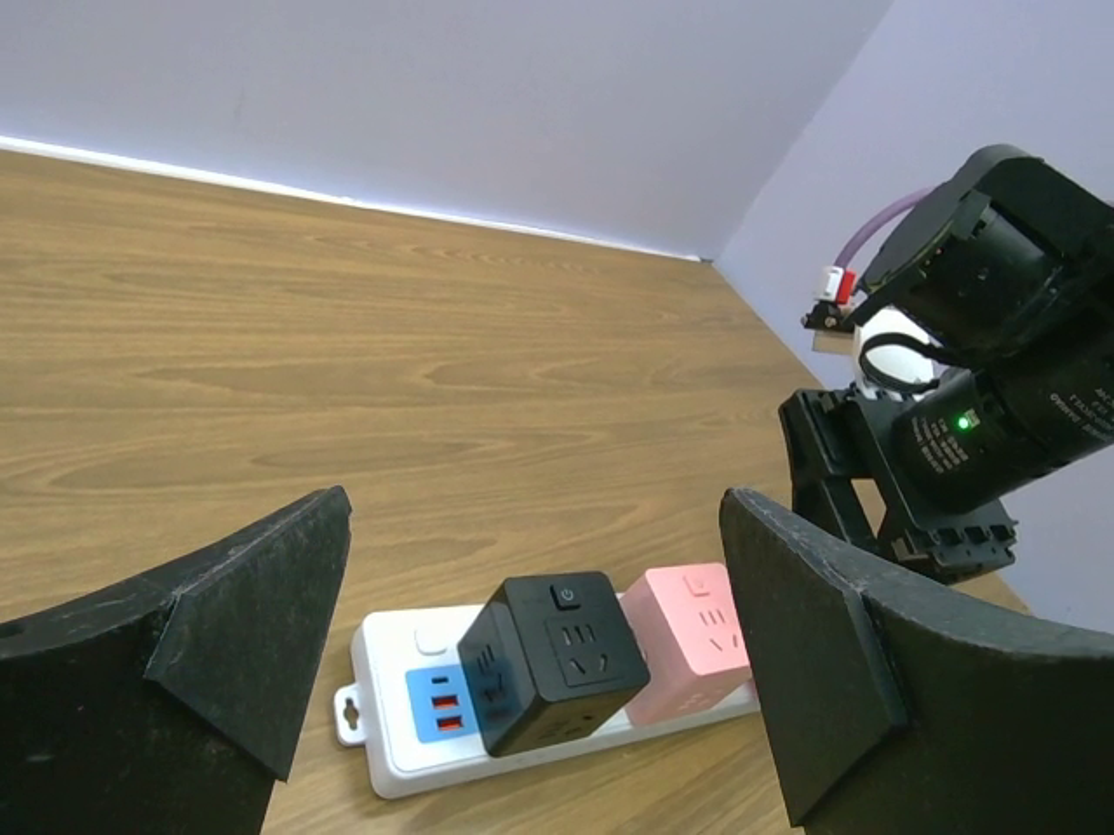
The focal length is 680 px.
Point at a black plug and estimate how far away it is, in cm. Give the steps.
Pixel: (550, 660)
Edges: (467, 679), (632, 634)
Apparent span = √((632 - 467)² + (679 - 634)²) = 171 px
Real span ≈ 7.9 cm
Distance from the camera = focal length · real span / apparent span = 680 · 7.9 / 171 = 31.4 cm
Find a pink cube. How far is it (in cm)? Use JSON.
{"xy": [679, 607], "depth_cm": 34.1}
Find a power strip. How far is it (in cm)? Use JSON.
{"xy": [404, 642], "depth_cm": 32.4}
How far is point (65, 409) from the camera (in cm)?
36.2
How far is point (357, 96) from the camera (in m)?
0.60
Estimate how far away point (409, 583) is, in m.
0.38
